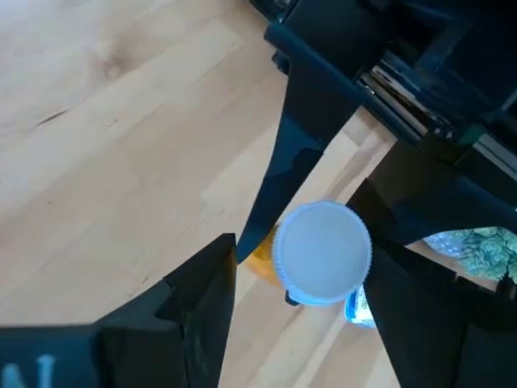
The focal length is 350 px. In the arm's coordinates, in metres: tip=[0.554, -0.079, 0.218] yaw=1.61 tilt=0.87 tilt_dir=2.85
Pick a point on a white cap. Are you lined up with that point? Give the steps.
White cap: pixel (323, 244)
Going straight down, the gripper lands at: (187, 321)
Error right in the picture ~ -0.002 m
Error up in the picture ~ -0.002 m
Picture right, in the arm's axes = (cos(yaw), sin(yaw)) = (cos(1.61), sin(1.61)) = (-0.039, 0.999)
Picture up, in the arm's axes = (-sin(yaw), cos(yaw)) = (-0.999, -0.039)
Move = error right * picture right + error up * picture up = -0.002 * (-0.039, 0.999) + (-0.002) * (-0.999, -0.039) = (0.002, -0.002) m
New position = tip + move = (0.554, -0.079) + (0.002, -0.002) = (0.556, -0.081) m
Length of the move = sqrt(0.002**2 + (-0.002)**2) = 0.003 m
Lined up (within 0.02 m)? 0.003 < 0.02, so yes
